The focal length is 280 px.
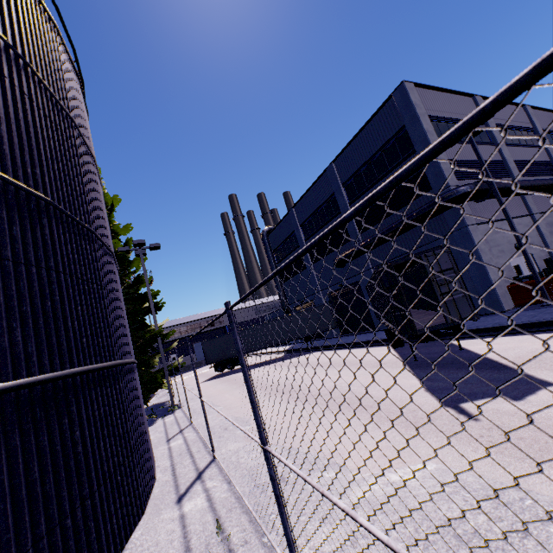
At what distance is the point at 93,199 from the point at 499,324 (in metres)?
15.4

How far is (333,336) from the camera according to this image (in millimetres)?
29016

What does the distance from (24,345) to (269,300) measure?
2366 inches

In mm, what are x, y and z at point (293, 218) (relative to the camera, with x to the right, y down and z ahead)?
(1928, -6674, 31641)

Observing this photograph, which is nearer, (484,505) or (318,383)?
(484,505)

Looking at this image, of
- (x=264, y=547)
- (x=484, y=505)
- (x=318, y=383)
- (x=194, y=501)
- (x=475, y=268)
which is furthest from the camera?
(x=475, y=268)

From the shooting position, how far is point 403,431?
5.82m

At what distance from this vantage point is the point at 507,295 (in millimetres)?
15281

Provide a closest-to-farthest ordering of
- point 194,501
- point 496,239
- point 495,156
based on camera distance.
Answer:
point 194,501, point 496,239, point 495,156

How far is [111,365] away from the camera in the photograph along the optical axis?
5.61 meters

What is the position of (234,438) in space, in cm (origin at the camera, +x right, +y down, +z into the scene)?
(-124, 481, 821)

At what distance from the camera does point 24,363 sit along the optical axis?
371 centimetres

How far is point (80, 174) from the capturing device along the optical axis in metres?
6.65

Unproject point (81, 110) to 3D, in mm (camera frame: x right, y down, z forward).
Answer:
(-5874, -5015, 8336)

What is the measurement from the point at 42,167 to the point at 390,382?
35.3ft

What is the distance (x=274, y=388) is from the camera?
45.3 feet

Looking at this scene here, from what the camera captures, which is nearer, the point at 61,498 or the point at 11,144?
the point at 61,498

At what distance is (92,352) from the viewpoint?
16.9 ft

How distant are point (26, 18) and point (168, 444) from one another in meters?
12.0

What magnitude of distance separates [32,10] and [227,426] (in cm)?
1241

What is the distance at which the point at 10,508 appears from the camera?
3.07m

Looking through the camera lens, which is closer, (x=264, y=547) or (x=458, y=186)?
(x=264, y=547)

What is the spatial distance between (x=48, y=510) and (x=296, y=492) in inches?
137
